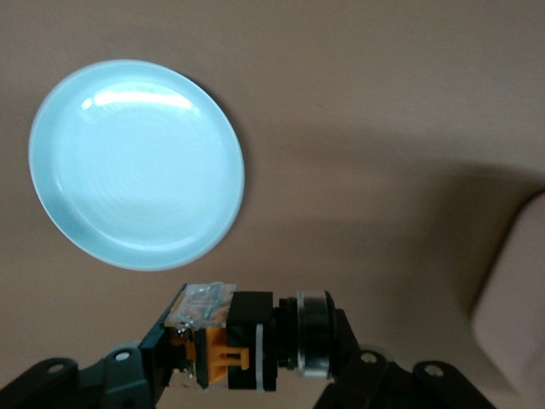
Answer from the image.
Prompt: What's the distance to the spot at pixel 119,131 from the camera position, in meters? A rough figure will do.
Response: Depth: 0.29 meters.

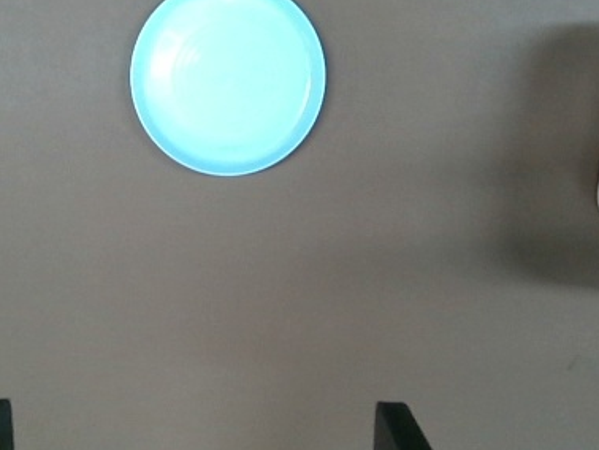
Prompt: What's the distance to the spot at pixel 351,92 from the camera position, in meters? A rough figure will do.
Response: Depth: 0.60 meters.

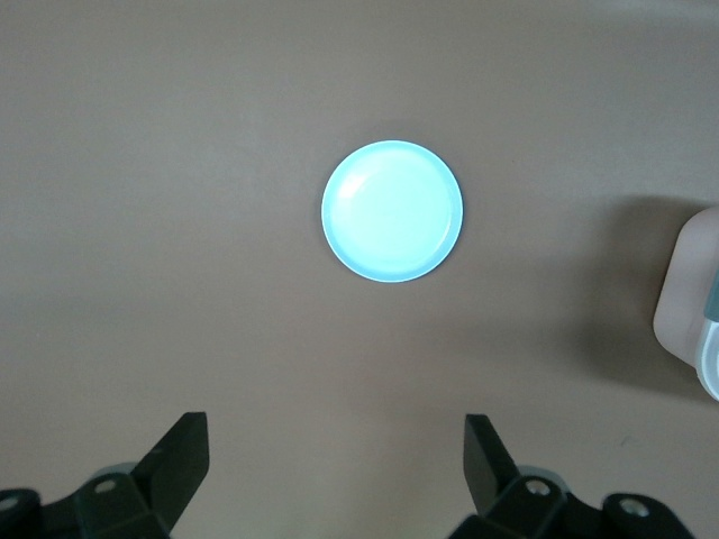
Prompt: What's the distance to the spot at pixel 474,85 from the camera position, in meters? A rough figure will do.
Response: Depth: 0.56 meters.

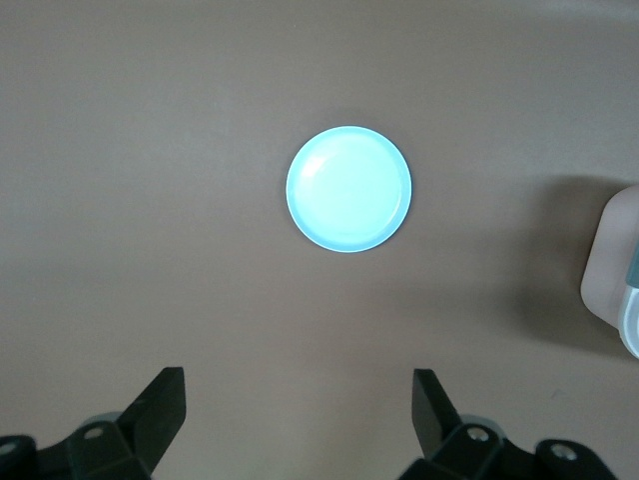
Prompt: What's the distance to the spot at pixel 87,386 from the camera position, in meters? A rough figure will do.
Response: Depth: 0.68 meters.

